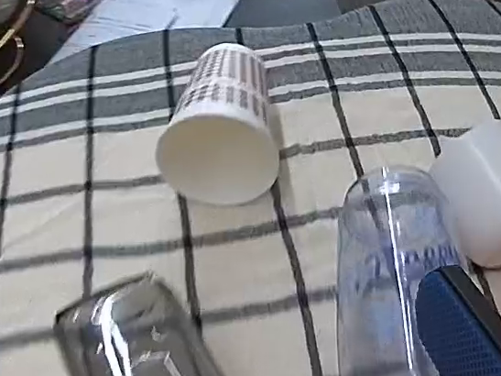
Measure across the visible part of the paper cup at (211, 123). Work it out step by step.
True size: about 10.3 cm
Edge pixels: (198, 57), (228, 206)
Size in pixels = sqrt((228 - 198)^2 + (206 - 57)^2) = 152 px
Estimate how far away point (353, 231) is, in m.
0.276
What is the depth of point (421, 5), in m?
0.492
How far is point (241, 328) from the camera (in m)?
0.301
